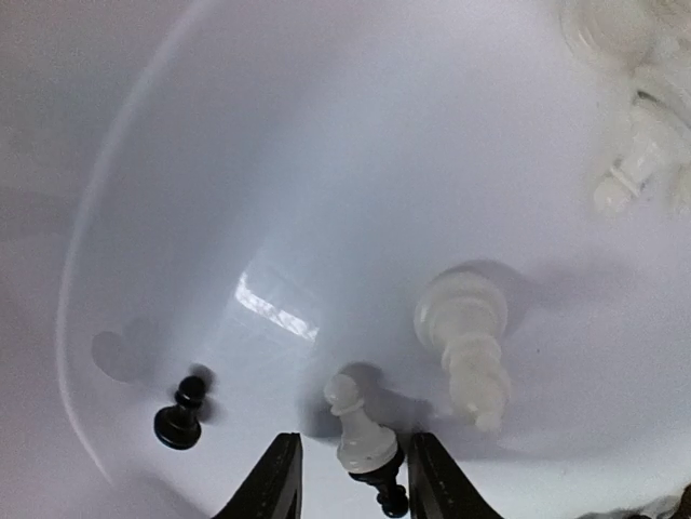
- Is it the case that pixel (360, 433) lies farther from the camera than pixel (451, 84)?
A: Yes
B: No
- A
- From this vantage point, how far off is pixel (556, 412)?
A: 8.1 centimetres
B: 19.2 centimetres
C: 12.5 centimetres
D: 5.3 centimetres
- A
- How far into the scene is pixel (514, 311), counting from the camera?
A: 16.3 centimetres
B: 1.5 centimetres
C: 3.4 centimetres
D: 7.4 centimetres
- D
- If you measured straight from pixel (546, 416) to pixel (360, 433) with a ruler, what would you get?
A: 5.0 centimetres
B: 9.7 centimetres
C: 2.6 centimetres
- A
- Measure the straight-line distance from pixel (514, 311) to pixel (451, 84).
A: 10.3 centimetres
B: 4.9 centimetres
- B
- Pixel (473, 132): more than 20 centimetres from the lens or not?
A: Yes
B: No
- B
